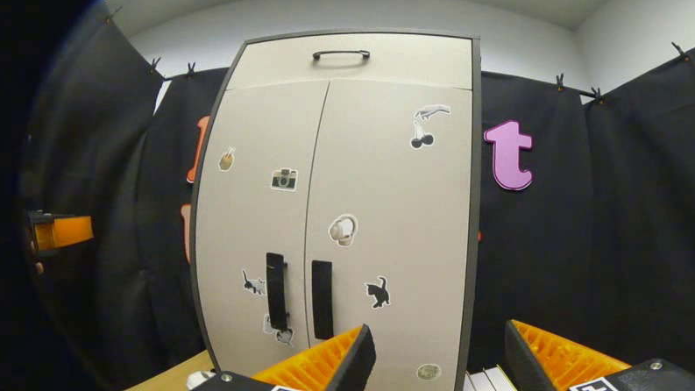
**Question:** Can you measure the cabinet @ (344, 223) to point (386, 3)? Use cm. Don't guess: give 'None' if it isn't shown.
**Answer:** ~221.2 cm

